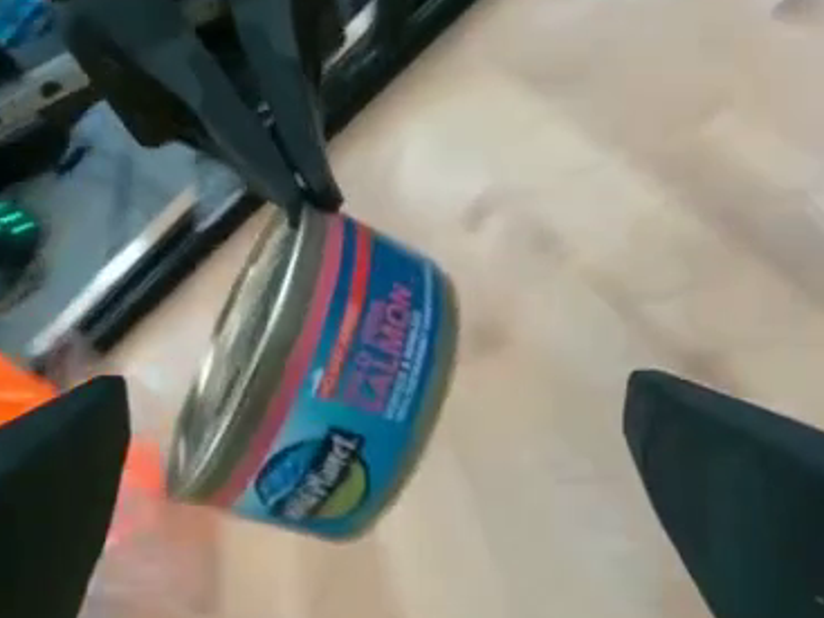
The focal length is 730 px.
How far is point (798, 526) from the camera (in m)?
0.074
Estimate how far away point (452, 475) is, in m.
0.313
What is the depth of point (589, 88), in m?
0.405
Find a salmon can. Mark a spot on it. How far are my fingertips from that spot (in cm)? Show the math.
Where the fingertips would meet: pixel (376, 397), depth ~ 11.0 cm
Salmon can: pixel (326, 374), depth ~ 15.2 cm
Ahead = object depth - fingertip depth = 15.2 - 11.0 = 4.2 cm
Right of the fingertips ~ -0.6 cm
Down from the fingertips ~ 0.3 cm
Straight-line distance = sqrt(ahead**2 + right**2 + down**2) = sqrt(4.2**2 + (-0.6)**2 + 0.3**2) = 4.3 cm
